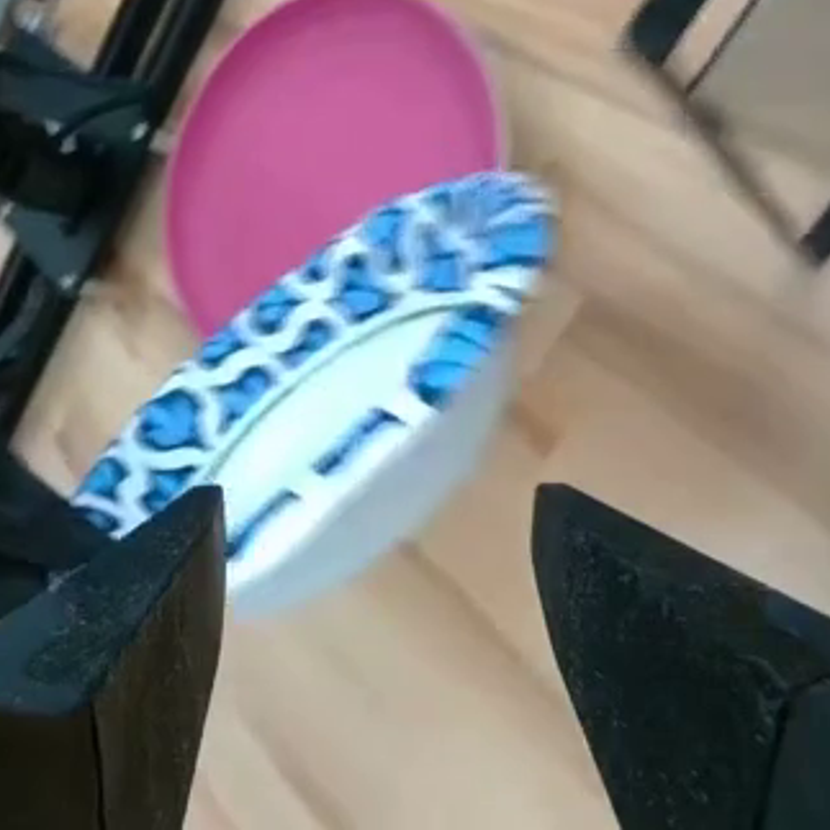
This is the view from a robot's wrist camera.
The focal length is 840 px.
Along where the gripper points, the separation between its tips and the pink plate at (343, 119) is 34 cm.
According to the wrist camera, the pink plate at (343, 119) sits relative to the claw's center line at 3 cm up.
